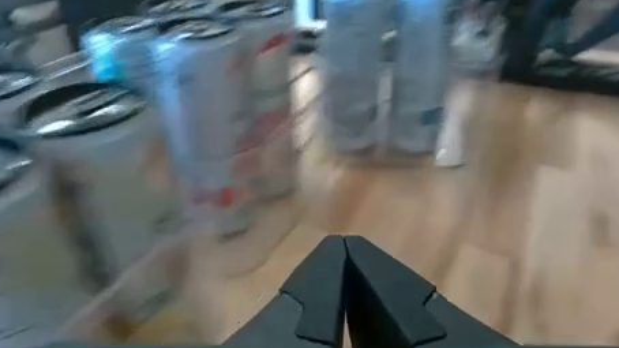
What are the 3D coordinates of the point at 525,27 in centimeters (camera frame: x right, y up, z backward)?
(27.2, 18.3, -55.6)

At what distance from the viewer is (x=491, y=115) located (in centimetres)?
51.9

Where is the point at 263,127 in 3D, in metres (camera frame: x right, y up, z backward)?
(-0.035, 0.035, -0.337)

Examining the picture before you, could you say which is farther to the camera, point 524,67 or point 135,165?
point 524,67

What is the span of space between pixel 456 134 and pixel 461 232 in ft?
0.541

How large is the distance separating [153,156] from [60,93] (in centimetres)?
5.5

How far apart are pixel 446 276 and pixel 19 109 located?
0.906 ft

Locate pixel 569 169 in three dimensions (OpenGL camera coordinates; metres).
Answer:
(0.247, 0.004, -0.417)

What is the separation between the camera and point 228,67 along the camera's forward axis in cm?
27.9

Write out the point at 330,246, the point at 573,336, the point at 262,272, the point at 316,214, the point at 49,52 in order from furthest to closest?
1. the point at 49,52
2. the point at 316,214
3. the point at 262,272
4. the point at 573,336
5. the point at 330,246

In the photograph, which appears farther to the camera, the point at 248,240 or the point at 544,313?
the point at 248,240

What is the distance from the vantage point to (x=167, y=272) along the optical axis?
219mm

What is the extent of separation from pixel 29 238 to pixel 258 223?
22.5cm

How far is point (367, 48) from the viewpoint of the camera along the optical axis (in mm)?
371

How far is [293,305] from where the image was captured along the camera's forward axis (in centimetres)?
6.8

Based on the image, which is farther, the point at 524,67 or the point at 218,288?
the point at 524,67

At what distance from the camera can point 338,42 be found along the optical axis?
0.374 m

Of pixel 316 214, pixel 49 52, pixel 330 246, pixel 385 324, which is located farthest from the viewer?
pixel 49 52

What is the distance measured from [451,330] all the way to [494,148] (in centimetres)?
43.3

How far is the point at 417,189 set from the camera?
0.401m

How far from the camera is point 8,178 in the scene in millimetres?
146

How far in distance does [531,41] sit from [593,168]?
0.719 ft

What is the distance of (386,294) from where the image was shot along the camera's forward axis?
0.240 feet
